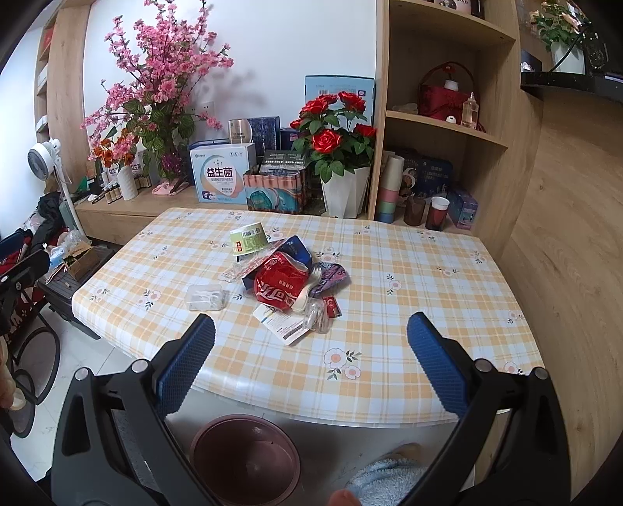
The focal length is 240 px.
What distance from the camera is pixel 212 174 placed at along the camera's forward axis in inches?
33.83

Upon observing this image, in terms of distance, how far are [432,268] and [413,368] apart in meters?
0.30

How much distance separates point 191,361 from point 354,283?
459mm

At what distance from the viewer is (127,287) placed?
476 millimetres

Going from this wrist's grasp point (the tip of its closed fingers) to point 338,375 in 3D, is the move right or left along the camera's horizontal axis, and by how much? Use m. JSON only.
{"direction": "right", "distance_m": 0.040}

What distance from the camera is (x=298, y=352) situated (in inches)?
14.90

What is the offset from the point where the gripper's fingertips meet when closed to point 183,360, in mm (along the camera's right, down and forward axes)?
(-51, 7, -52)

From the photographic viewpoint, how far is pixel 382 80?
50.2cm

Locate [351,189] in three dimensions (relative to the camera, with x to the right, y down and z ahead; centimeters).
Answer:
(12.2, -18.9, 73.1)

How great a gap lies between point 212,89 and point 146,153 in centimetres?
48.2

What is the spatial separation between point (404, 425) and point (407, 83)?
1044 mm

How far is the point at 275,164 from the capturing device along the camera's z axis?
863 millimetres

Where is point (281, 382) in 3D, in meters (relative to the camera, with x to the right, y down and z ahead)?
(-0.048, 0.208, 0.332)

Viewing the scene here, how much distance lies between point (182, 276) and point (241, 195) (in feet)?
1.51

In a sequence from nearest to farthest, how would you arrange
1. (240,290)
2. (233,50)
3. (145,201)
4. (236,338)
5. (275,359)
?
(275,359), (236,338), (240,290), (233,50), (145,201)

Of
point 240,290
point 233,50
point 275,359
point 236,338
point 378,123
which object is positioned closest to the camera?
point 275,359

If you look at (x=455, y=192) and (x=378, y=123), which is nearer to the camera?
(x=378, y=123)

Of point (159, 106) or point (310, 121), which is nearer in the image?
point (310, 121)

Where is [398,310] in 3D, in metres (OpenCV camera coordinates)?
(0.175, 0.123, 0.455)

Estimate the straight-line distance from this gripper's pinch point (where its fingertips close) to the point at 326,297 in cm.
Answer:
35.0

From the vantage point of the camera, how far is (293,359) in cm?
36.9

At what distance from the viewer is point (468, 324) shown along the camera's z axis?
412 millimetres

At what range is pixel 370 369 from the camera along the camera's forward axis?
1.153 feet

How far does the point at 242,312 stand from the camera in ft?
1.47

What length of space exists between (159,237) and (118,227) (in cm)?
69.3

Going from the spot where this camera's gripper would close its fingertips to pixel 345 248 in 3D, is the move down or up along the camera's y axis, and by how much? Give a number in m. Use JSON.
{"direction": "up", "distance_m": 0.038}

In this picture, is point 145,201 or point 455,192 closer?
point 455,192
